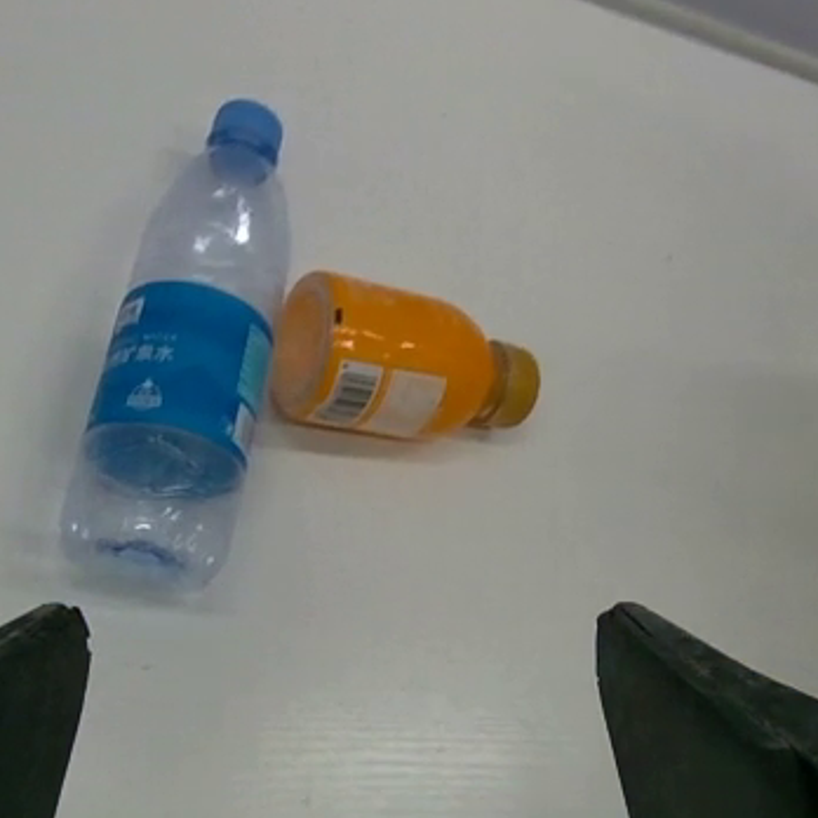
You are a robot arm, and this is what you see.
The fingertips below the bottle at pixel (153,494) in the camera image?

yes

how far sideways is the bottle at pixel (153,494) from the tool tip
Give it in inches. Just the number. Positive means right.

-3.0

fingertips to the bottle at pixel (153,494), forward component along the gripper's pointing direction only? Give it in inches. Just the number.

5.3

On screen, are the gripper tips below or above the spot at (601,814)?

above

